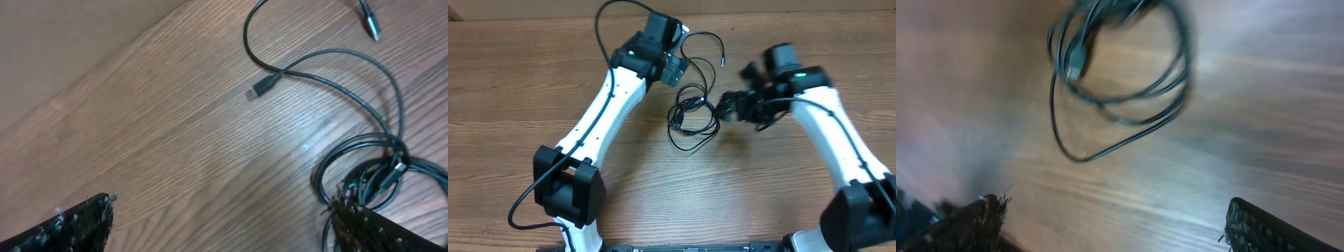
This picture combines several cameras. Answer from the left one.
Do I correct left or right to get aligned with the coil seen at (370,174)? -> Right.
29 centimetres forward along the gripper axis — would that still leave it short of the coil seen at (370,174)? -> No.
